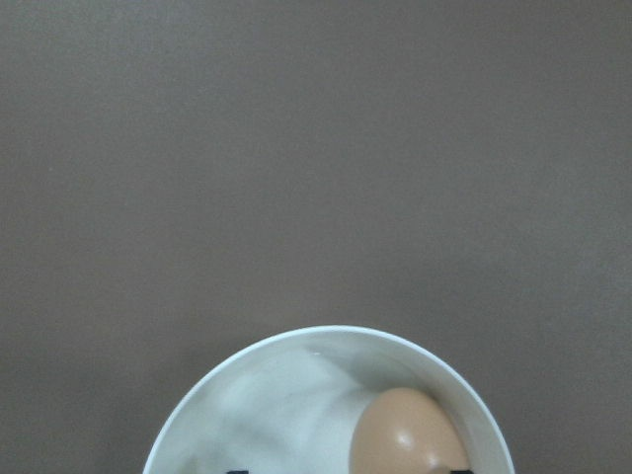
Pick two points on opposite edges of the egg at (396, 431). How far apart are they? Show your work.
Actual span ≈ 3.5 cm
Edges: (355, 431), (455, 431)
Apparent span = 455 - 355 = 100 px
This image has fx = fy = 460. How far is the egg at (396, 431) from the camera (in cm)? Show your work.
Depth = focal length × actual span / apparent span = 460 × 3.5 / 100 = 16.1 cm
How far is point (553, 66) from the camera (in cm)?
20.8
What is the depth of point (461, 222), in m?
0.199
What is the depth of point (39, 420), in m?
0.180
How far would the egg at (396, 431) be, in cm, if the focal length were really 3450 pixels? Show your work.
Depth = focal length × actual span / apparent span = 3450 × 3.5 / 100 = 120.8 cm
